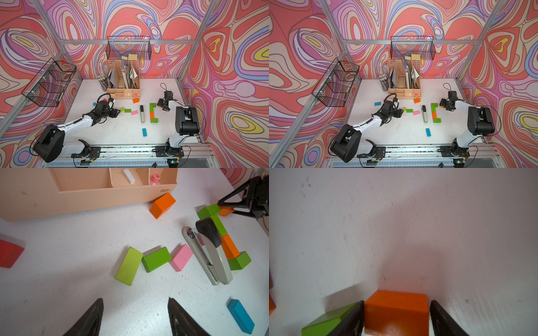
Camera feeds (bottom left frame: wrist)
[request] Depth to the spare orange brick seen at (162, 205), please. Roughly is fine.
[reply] About 0.21 meters
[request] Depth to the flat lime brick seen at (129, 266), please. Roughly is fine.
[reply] About 0.16 meters
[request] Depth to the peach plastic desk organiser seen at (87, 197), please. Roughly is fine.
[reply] About 0.15 meters
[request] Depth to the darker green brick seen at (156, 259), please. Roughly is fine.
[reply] About 0.18 meters
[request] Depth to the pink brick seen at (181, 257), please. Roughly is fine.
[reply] About 0.20 meters
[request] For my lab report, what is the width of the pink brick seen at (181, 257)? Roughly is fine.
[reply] About 0.03 meters
